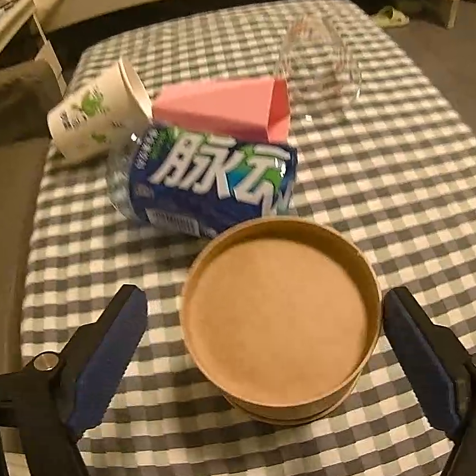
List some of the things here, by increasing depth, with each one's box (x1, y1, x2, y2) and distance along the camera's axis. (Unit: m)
1. round brown cardboard bowl: [180, 217, 381, 425]; 0.125 m
2. blue labeled plastic bottle: [107, 123, 297, 237]; 0.188 m
3. pink paper box: [152, 77, 290, 143]; 0.221 m
4. white paper cup: [47, 59, 152, 163]; 0.246 m
5. clear plastic cup: [275, 13, 361, 120]; 0.335 m

